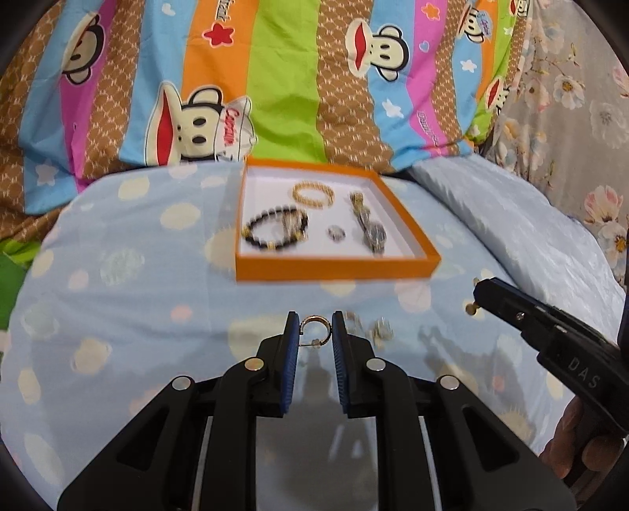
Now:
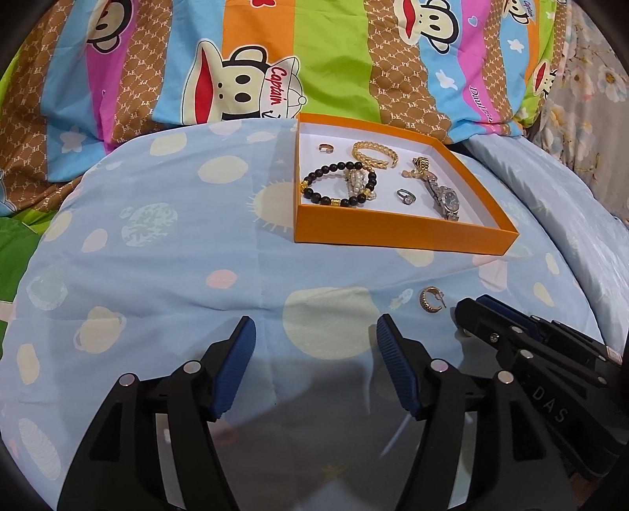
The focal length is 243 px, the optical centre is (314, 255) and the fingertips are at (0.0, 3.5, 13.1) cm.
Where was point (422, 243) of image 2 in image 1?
[345, 275]
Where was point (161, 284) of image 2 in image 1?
[135, 318]
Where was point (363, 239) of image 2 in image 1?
[292, 276]
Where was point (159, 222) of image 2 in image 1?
[130, 265]
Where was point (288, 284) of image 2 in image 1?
[231, 315]
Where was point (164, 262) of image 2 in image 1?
[137, 300]
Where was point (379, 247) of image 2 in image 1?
[306, 281]
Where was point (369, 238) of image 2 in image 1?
[297, 275]
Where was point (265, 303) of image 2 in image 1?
[214, 330]
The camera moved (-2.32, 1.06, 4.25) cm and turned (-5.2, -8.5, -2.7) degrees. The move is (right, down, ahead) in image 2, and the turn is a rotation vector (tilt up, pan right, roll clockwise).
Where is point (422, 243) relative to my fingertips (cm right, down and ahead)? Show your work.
Same point in image 1: (345, 275)
Lens distortion: too large to triangulate
Depth by eye ≈ 16.9 cm
Right of the camera ≈ 8.1 cm
Down from the camera ≈ -0.9 cm
From the fingertips = (right, down, depth) - fingertips = (8.1, -0.9, 16.9) - (0.0, 3.5, 13.1) = (8.1, -4.4, 3.8) cm
Would the fingertips close on that exact spot? no
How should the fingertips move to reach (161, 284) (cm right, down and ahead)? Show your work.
Same point in image 1: (135, 318)
Lens distortion: too large to triangulate
Depth by eye ≈ 12.9 cm
Right of the camera ≈ -9.5 cm
Down from the camera ≈ 1.8 cm
From the fingertips = (right, down, depth) - fingertips = (-9.5, 1.8, 12.9) - (0.0, 3.5, 13.1) = (-9.5, -1.7, -0.2) cm
Would the fingertips close on that exact spot? no
